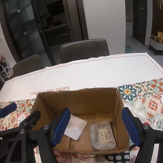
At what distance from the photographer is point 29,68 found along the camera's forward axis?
721 mm

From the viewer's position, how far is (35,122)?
4.90 inches

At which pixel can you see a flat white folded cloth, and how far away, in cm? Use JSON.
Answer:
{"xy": [76, 128], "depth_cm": 28.6}

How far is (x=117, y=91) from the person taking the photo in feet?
0.662

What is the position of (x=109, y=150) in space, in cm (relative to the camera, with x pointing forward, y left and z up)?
(20.2, -7.6, -20.6)

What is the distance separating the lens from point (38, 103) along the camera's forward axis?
251mm

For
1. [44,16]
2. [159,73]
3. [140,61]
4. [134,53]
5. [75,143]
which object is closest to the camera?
[75,143]

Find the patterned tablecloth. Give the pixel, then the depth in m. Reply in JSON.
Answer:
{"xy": [160, 101], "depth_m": 0.277}

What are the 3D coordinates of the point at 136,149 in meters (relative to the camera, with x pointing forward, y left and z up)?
(0.188, -0.170, -0.225)

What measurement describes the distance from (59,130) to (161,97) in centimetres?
43.8

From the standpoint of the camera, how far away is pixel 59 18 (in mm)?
2895

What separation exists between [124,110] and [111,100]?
14.9cm

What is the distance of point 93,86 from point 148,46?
2595mm

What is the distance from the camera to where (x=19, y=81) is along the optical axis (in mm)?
659

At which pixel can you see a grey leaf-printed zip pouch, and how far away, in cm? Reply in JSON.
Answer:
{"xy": [103, 136], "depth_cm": 23.5}

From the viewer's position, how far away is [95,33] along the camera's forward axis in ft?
4.009

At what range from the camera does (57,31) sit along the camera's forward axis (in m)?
2.963

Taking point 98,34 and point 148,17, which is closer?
point 98,34

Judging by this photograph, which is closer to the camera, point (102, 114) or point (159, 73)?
point (102, 114)

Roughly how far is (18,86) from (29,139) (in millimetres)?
715
